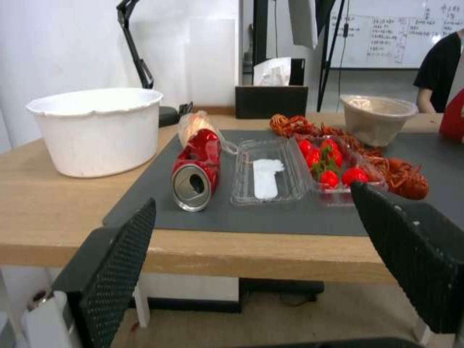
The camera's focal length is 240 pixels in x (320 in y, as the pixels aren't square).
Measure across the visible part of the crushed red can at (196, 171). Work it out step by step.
Real size ≈ 13.2 cm
Opposite edges: (180, 206), (215, 133)
Size in the image = √((215 - 180)² + (206 - 133)²) = 81 px
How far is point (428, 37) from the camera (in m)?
2.464
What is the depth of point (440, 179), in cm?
39.6
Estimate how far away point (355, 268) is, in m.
0.242
